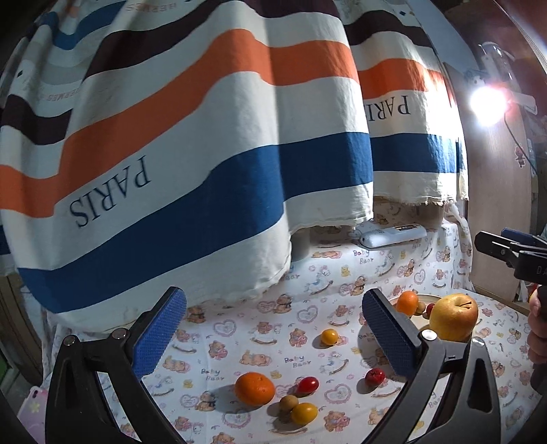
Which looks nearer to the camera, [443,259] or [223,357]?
[223,357]

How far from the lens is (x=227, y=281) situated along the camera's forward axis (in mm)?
177

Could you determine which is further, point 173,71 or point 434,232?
point 434,232

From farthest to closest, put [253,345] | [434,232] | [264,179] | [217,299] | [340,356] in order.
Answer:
[434,232], [253,345], [340,356], [217,299], [264,179]

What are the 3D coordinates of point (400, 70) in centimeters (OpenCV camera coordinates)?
(21.2, -26.2, 22.4)

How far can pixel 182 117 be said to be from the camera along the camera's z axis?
182 millimetres

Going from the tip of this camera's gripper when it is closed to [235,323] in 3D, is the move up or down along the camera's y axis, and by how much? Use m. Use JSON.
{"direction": "down", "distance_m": 0.110}

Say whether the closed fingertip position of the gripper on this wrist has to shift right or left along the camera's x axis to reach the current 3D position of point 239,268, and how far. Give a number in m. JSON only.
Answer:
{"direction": "left", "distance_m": 0.027}

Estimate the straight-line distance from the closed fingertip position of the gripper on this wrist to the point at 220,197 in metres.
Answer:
0.08

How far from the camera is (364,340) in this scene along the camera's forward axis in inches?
11.39

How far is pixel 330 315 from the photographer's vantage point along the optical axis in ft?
1.05

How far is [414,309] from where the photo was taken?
0.966 feet

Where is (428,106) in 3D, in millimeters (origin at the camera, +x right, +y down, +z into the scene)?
(255, -199, 229)

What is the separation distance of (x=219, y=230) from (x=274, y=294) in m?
0.16

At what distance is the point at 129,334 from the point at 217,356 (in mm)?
274

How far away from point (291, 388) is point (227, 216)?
0.788 ft

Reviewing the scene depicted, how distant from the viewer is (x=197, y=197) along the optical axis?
0.19 metres

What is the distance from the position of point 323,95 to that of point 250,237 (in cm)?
18.9

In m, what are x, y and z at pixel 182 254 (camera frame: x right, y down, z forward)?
(-0.093, 0.028, 0.202)

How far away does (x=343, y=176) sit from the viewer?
9.03 inches

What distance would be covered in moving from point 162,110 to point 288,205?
0.18m

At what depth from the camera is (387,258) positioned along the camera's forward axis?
1.066 feet

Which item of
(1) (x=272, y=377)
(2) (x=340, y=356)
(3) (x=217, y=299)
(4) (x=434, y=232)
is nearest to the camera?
(3) (x=217, y=299)

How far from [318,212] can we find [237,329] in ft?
0.69

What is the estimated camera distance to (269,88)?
195 mm

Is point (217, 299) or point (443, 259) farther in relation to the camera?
point (443, 259)

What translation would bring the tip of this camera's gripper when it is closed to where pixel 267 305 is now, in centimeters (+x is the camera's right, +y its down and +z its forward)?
(-0.7, 8.0, 16.4)
